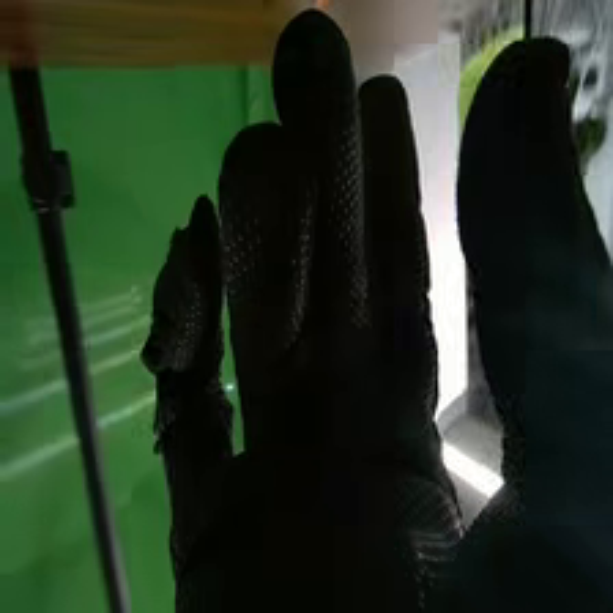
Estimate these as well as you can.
the spot at pixel [138, 578] z-depth ... 1103 millimeters
spatial distance the spot at pixel [162, 45] to the spot at pixel [138, 578] ... 1173 millimeters
foreground pick, the spot at pixel [162, 45] vs the spot at pixel [99, 403] ... the spot at pixel [162, 45]
the spot at pixel [149, 403] range from camera ... 1104 millimeters
the spot at pixel [233, 121] z-depth ... 1235 millimeters
